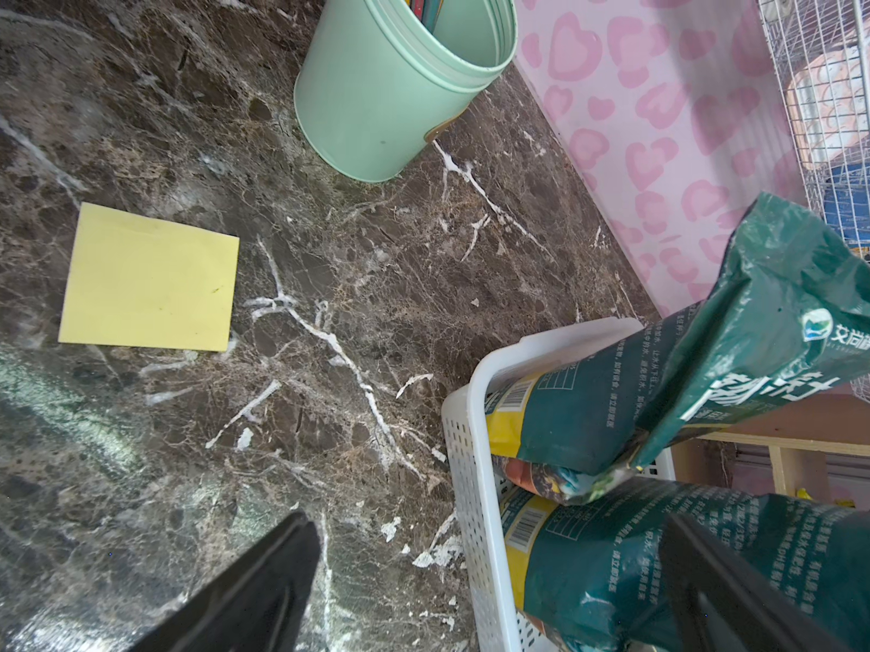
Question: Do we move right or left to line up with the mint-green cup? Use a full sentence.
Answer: Aligning the TCP with the mint-green cup requires a shift to the left.

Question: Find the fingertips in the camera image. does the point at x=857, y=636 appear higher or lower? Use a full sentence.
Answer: The point at x=857, y=636 is lower in the camera image.

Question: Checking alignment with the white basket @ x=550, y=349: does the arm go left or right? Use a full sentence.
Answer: The white basket @ x=550, y=349 is positioned to the gripper's right.

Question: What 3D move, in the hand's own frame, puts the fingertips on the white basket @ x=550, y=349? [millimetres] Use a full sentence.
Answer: In the gripper's frame, the offset from the fingertips to the white basket @ x=550, y=349 is 51mm to the right, 67mm down and 202mm forward.

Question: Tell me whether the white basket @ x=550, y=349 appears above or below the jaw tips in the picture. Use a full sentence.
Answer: The white basket @ x=550, y=349 appears above the jaw tips in the picture.

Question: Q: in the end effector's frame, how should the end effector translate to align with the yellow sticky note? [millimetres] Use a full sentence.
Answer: The horizontal and vertical correction to target the yellow sticky note is 214mm to the left and 7mm up.

